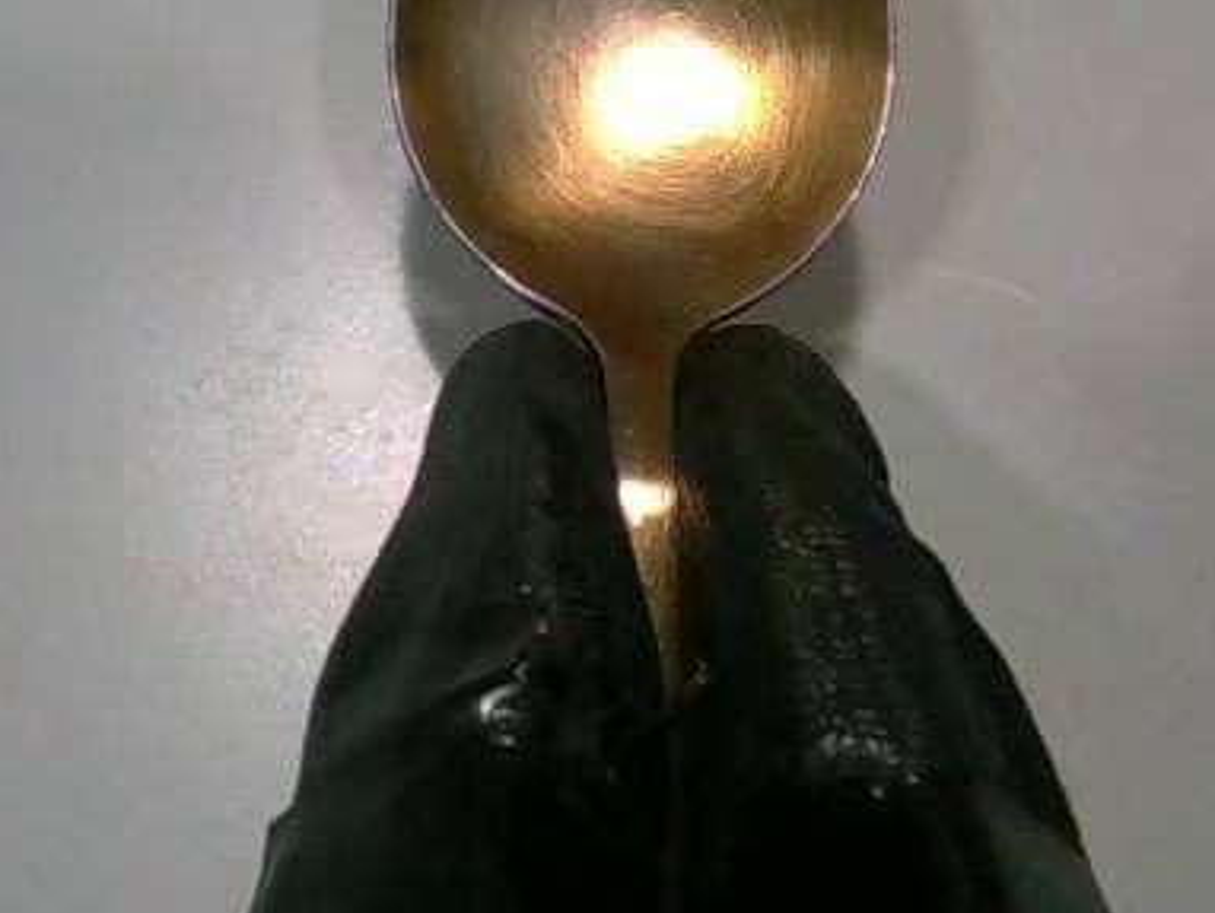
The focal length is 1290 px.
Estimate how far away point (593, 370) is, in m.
0.097
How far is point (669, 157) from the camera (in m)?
0.109
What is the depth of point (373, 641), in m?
0.066
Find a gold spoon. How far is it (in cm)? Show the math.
Location: (644, 20)
Edges: (394, 67), (833, 228)
Apparent size = sqrt((833 - 394)**2 + (228 - 67)**2) = 468 px
Physical size ~ 4.0 cm
Depth = focal length * physical size / apparent size = 1290 * 4.0 / 468 = 11.0 cm
